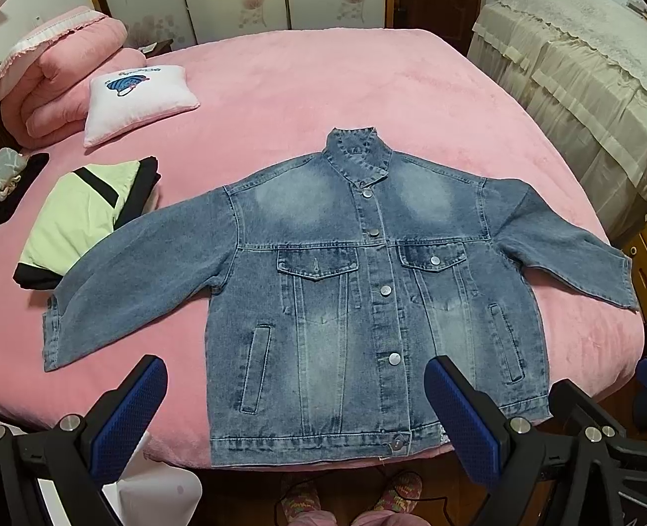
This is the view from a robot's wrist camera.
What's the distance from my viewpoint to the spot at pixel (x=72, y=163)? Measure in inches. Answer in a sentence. Along the camera's viewing axis, the spot at pixel (x=72, y=163) is 27.8 inches out.
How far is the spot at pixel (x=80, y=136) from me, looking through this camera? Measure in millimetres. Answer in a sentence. The spot at pixel (x=80, y=136) has a depth from the camera of 796 millimetres.
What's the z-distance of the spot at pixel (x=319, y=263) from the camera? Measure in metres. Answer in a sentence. The spot at pixel (x=319, y=263) appears at a camera distance of 0.491 metres.
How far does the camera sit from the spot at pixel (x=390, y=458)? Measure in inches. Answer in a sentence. From the lens, the spot at pixel (x=390, y=458) is about 13.9 inches away.
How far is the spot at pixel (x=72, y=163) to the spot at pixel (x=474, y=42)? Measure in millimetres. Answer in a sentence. The distance separating the spot at pixel (x=72, y=163) and the spot at pixel (x=474, y=42) is roughly 2370 millimetres.
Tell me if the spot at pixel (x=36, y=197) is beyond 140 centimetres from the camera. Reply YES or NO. NO
